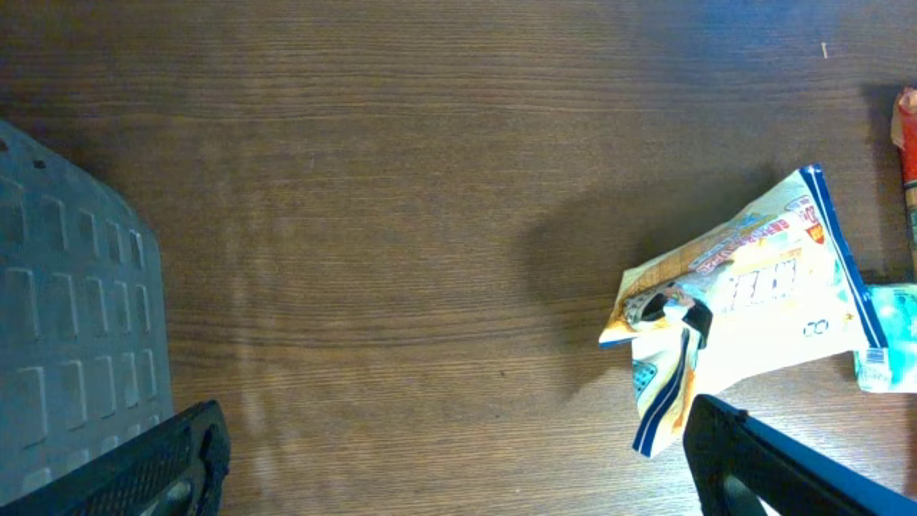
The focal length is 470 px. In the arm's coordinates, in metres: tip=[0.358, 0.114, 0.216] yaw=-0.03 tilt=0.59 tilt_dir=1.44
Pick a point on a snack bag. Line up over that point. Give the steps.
Snack bag: pixel (745, 310)
Where the gripper would land: (437, 352)
Error right in the picture ≈ 0.198 m
Error up in the picture ≈ 0.029 m
Picture right, in the arm's axes = (cos(yaw), sin(yaw)) = (cos(-0.03), sin(-0.03)) = (1.000, -0.030)
Picture up, in the arm's axes = (-sin(yaw), cos(yaw)) = (0.030, 1.000)
Move = error right · picture right + error up · picture up = 0.198 · (1.000, -0.030) + 0.029 · (0.030, 1.000) = (0.199, 0.023) m
New position = tip + move = (0.358, 0.114) + (0.199, 0.023) = (0.557, 0.137) m
Distance to move = √(0.199² + 0.023²) = 0.200 m
Already lined up (within 0.02 m)? 0.200 ≥ 0.02, so no
